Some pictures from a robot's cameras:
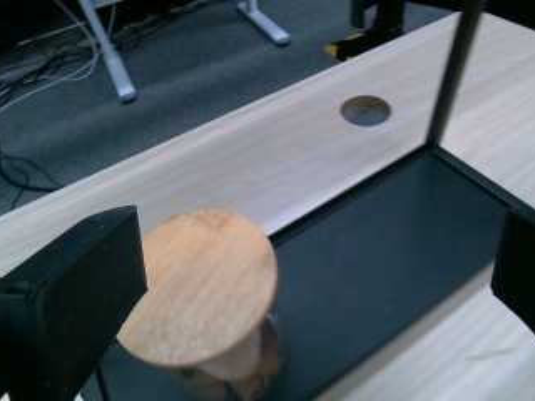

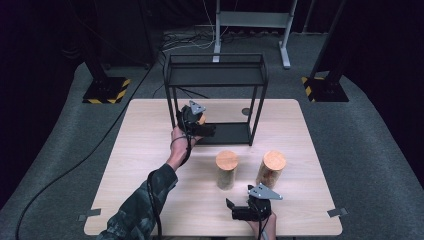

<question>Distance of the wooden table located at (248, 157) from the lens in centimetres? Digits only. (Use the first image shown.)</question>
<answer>33.7</answer>
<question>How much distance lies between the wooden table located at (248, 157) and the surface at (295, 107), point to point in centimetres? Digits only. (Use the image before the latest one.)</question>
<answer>8.4</answer>
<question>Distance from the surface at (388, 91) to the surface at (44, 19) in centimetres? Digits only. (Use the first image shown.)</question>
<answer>195.6</answer>
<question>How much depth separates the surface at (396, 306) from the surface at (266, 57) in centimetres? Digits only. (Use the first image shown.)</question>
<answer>144.8</answer>
